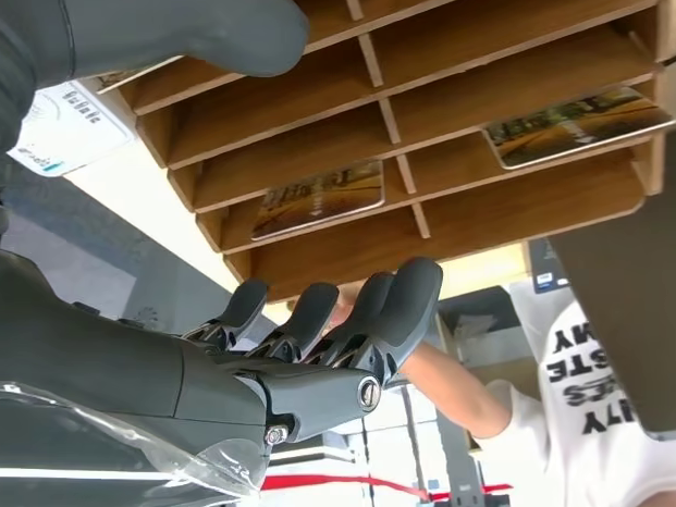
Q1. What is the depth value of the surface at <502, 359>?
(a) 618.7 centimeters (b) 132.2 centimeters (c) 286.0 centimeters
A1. (c)

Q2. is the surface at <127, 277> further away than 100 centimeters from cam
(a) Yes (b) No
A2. (a)

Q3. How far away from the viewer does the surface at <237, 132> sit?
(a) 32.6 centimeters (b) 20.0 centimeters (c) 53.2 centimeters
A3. (b)

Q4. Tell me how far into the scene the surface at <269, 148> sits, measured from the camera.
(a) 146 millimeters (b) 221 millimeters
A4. (b)

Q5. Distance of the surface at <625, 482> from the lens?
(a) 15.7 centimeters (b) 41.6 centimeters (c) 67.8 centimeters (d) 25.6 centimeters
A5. (c)

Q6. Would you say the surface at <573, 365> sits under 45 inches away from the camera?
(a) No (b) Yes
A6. (b)

